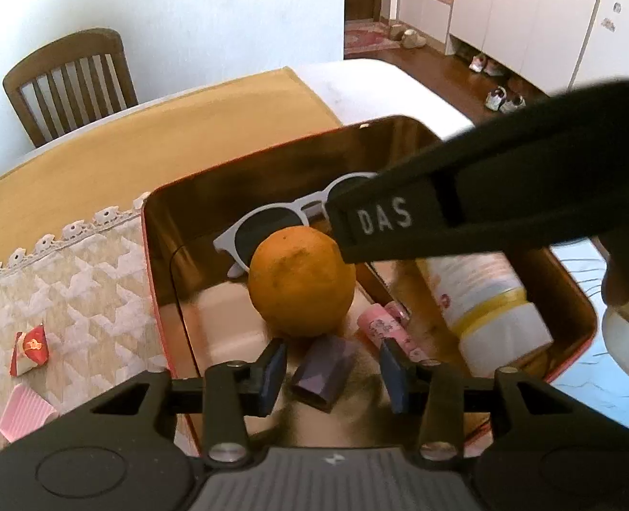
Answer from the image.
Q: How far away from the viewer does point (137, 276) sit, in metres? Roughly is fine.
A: 0.23 metres.
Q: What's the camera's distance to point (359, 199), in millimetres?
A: 78 millimetres.
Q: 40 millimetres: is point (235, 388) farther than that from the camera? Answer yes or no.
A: Yes.
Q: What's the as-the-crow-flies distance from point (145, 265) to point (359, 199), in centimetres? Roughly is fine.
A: 20 centimetres.
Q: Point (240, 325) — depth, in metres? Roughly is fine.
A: 0.20 metres.
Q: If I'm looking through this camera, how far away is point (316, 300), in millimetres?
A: 159 millimetres.
